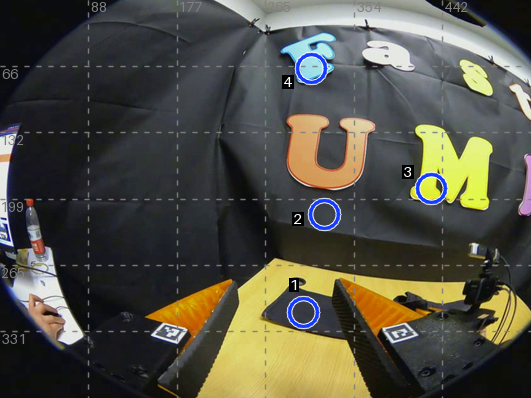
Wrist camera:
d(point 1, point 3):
22.6 inches
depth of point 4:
25.6 inches
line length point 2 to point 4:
26.6 inches
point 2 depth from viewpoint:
25.3 inches
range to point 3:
19.1 inches
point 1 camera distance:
15.7 inches
